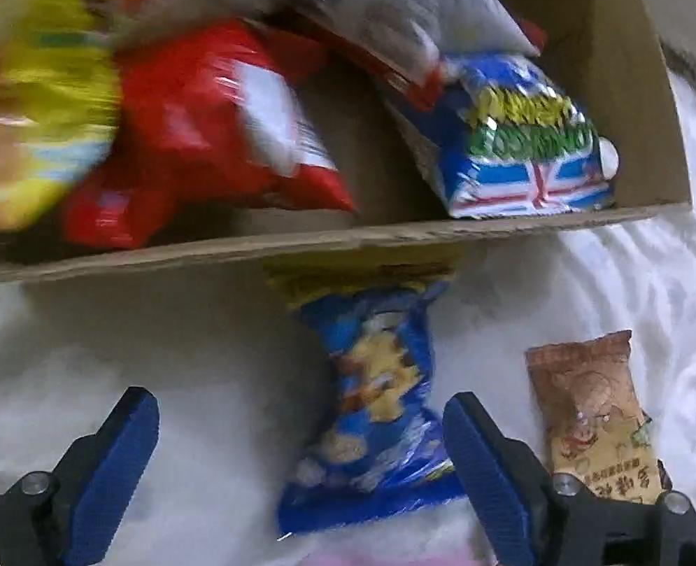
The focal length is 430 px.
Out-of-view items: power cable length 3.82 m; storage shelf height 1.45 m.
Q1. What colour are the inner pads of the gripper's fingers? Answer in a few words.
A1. Dark blue.

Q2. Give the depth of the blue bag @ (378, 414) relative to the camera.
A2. 5.2 in

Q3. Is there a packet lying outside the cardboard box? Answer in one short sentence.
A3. Yes, there is a packet lying outside the box.

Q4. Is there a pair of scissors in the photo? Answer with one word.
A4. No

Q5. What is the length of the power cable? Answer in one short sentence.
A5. The power cable is 3.82 m long.

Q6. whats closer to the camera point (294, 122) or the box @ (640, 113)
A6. point (294, 122)

